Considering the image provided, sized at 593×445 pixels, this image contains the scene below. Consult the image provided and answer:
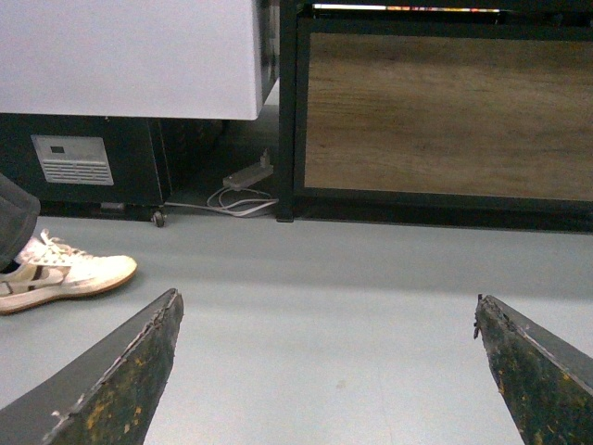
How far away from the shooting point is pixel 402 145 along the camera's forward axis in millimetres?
961

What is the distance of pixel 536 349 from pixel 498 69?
0.98 metres

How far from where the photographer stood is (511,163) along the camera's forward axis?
963 mm

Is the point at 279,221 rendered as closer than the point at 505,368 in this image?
No

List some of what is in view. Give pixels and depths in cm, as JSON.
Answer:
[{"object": "white sneaker", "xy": [66, 273], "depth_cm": 77.9}]

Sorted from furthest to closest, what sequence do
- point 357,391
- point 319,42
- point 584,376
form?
point 319,42 > point 357,391 > point 584,376

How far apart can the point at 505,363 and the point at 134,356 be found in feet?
0.27

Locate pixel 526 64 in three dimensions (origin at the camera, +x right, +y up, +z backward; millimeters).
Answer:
(538, 376, -852)

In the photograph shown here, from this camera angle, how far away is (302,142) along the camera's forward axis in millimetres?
983

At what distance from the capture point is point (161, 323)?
0.279 ft

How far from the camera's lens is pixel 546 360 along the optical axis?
0.07m

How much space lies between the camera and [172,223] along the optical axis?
1.06 meters

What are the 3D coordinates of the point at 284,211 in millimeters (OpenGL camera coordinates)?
(-32, 41, -1076)

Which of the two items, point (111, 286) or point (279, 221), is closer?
point (111, 286)

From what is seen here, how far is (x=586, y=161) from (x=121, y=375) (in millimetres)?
1195

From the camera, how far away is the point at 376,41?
85.3cm

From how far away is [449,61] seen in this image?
2.829ft

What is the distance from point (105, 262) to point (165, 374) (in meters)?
0.85
